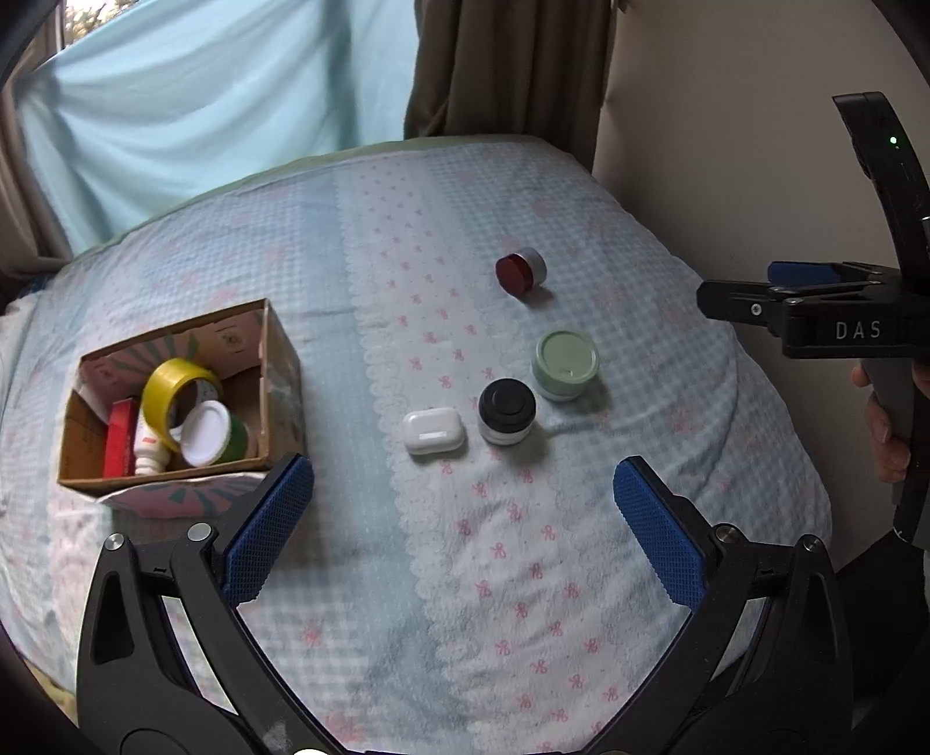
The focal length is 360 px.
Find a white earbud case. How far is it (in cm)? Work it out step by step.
Position in the image: (435, 438)
Opposite edges: (398, 436), (464, 426)
Size in the image = √((464 − 398)² + (436 − 426)²) = 67 px
Physical size ≈ 6.3 cm
Distance = focal length × physical size ÷ size in the image = 360 × 6.3 ÷ 67 = 33.9 cm
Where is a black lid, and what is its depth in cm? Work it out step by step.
Position in the image: (507, 411)
Opposite edges: (478, 405), (535, 405)
Size in the image = 535 − 478 = 57 px
Physical size ≈ 5.2 cm
Distance = focal length × physical size ÷ size in the image = 360 × 5.2 ÷ 57 = 32.8 cm
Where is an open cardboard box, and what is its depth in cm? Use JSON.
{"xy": [279, 371], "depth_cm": 29.9}
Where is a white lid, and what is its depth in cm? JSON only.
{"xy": [207, 433], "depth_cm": 27.0}
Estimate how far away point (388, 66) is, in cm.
70.2
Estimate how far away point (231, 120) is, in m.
0.65
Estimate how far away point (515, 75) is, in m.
0.65
